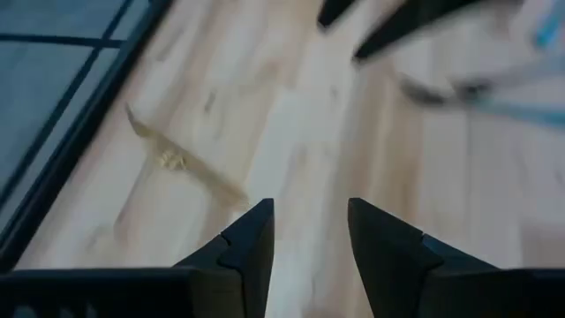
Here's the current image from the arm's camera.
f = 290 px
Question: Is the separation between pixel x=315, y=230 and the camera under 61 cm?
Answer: Yes

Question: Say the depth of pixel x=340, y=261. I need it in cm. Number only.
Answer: 26.4

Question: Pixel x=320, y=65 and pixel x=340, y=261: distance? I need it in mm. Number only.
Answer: 237

